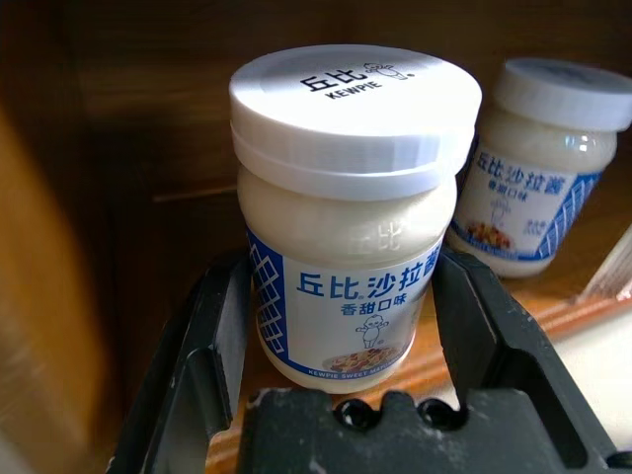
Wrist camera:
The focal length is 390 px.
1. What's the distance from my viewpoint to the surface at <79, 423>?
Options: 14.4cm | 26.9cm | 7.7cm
7.7cm
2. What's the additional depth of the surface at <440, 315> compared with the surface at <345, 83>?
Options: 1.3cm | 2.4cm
2.4cm
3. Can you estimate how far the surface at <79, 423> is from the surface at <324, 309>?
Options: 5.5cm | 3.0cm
5.5cm
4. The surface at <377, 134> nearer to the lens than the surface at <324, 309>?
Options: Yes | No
Yes
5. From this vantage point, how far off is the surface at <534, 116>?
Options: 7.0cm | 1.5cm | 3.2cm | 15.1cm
15.1cm
